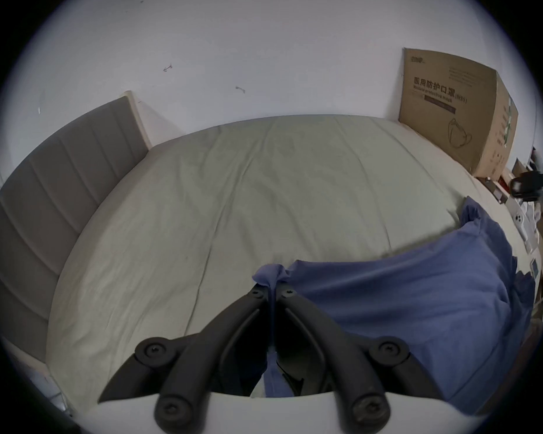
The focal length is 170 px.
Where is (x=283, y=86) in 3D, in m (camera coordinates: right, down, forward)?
(0.057, -0.623, 0.633)

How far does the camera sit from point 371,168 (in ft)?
1.089

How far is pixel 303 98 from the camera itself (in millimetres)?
680

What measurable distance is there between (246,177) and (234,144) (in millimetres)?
222

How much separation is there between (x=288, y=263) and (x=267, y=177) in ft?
0.647

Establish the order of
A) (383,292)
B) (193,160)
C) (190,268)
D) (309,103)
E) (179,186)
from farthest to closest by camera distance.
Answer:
(309,103) → (193,160) → (179,186) → (190,268) → (383,292)

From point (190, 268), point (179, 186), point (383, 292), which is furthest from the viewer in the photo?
point (179, 186)

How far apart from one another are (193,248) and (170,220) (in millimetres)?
99

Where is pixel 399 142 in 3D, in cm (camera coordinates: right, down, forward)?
(47.4, -27.4, 45.2)

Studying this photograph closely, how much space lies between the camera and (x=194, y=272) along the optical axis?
20.5 cm

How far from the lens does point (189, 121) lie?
0.712 m

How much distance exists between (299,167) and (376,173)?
177mm

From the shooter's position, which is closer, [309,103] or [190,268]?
[190,268]

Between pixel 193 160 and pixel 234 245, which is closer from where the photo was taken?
pixel 234 245

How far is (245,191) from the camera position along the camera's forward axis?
1.024 feet

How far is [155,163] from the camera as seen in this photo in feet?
1.721

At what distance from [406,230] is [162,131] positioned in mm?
1088

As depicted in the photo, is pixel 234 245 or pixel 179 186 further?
pixel 179 186

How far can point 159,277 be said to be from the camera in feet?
0.660

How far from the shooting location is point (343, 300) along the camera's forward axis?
6.53 inches

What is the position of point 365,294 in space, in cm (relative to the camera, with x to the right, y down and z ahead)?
(11.2, 9.4, 16.5)

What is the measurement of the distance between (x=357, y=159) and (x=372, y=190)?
5.00 inches

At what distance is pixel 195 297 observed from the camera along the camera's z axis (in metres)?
0.180
